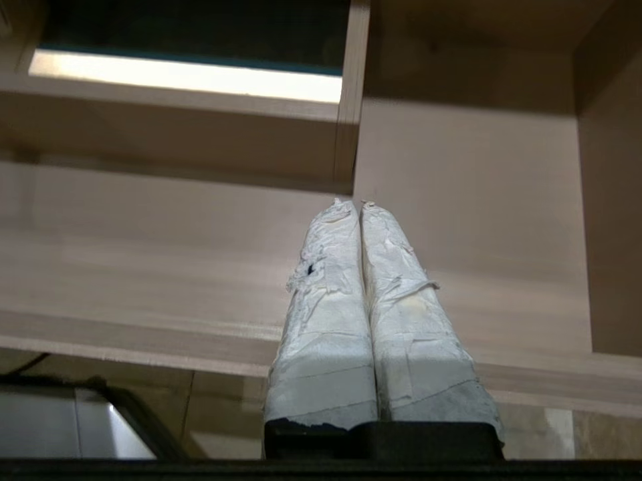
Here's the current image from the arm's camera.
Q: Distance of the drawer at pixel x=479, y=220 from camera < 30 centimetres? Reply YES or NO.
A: NO
